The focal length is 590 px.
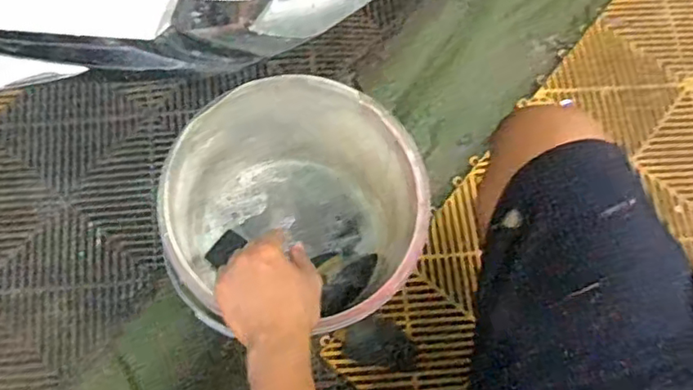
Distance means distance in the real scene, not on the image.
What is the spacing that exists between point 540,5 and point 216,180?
0.740 m

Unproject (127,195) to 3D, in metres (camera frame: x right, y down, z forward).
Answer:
(-0.357, 0.001, 0.931)

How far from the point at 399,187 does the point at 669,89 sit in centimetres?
63.6

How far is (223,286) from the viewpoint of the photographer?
584mm

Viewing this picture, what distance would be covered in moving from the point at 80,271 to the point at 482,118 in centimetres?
72.3

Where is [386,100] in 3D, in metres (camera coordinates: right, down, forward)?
(0.066, -0.164, 1.053)

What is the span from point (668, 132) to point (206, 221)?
0.804m

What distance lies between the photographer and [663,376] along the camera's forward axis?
1.887ft

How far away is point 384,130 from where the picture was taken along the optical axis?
0.714 meters

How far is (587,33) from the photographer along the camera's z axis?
1124 millimetres

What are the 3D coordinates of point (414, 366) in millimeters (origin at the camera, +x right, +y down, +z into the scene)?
(100, 259, 900)

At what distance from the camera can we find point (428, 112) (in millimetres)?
1048

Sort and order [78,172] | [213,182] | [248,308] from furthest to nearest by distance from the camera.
[78,172], [213,182], [248,308]

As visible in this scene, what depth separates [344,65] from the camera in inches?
41.53

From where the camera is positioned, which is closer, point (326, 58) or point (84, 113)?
point (84, 113)

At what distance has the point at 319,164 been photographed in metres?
0.917

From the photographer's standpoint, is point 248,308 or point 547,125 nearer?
point 248,308

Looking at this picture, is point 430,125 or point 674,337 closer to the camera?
point 674,337

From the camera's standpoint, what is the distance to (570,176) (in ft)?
2.128

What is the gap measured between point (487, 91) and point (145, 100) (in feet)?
1.972

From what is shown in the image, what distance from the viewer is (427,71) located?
107.5cm

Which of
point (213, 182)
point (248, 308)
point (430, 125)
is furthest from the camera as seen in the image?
point (430, 125)

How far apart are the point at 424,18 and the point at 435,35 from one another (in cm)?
4.0
